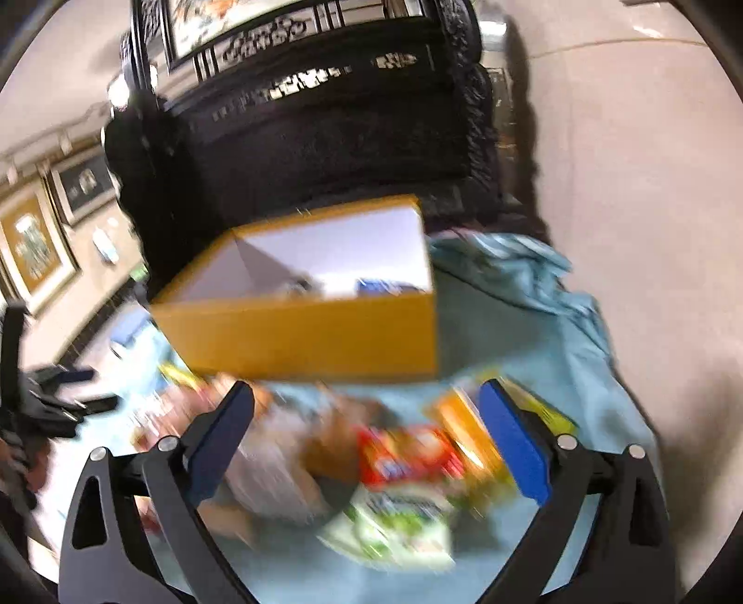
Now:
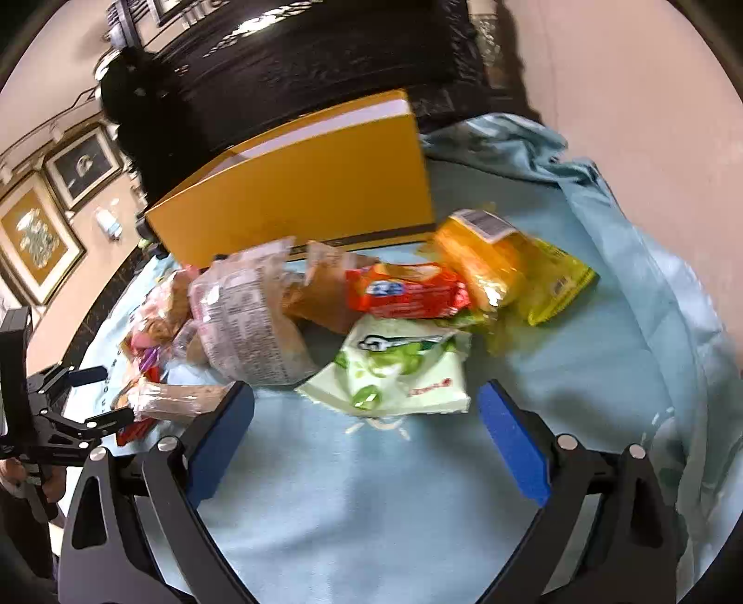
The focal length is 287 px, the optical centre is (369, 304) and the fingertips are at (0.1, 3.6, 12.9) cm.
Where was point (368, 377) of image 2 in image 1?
[377, 534]
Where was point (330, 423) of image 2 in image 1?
[343, 558]
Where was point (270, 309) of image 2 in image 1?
[289, 464]
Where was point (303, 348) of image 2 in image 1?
[318, 493]
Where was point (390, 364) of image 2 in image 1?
[395, 527]
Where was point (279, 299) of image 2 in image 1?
[297, 454]
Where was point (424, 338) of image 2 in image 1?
[423, 505]
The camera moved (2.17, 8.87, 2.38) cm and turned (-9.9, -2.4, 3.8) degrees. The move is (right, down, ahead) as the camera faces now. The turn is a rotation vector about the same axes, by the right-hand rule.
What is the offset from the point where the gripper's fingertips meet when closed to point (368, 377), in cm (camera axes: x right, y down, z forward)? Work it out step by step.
In image 1: (377, 534)
Lens distortion: too large to triangulate
Estimated depth ≈ 14.5 cm
Right of the camera = (x − centre x) × depth ÷ focal length = (368 − 369) × 14.5 ÷ 287 = -0.1 cm
Down from the camera = (y − centre y) × depth ÷ focal length = (377 − 304) × 14.5 ÷ 287 = 3.7 cm
From the fingertips = (right, down, depth) − fingertips = (-0.1, 3.7, 14.5) − (0.1, 3.6, 12.9) = (-0.2, 0.1, 1.6) cm
If I closed now, would that point be between the fingertips? maybe
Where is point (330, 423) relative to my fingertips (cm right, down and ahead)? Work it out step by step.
In image 1: (343, 558)
Lens distortion: too large to triangulate
Estimated depth ≈ 16.5 cm
Right of the camera ≈ -2.4 cm
Down from the camera ≈ 7.4 cm
From the fingertips = (right, down, depth) − fingertips = (-2.4, 7.4, 16.5) − (0.1, 3.6, 12.9) = (-2.5, 3.8, 3.6) cm
If I closed now, would that point be between the fingertips? no
